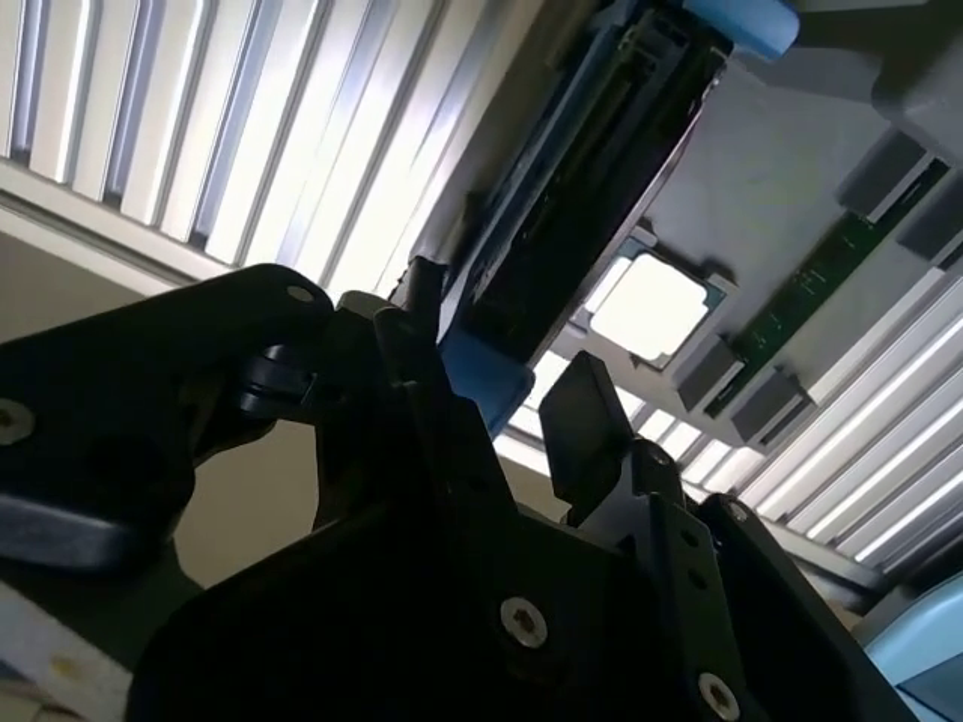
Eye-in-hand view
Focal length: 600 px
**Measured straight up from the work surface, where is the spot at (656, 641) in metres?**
0.211

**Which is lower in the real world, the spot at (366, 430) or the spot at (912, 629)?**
spot at (912, 629)

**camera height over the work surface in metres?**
0.256

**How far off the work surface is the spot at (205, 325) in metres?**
0.179

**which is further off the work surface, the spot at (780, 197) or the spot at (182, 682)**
spot at (182, 682)

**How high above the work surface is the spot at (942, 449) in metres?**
0.000

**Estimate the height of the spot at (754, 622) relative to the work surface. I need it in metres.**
0.196

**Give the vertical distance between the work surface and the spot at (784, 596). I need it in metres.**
0.193

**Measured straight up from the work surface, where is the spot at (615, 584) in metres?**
0.201

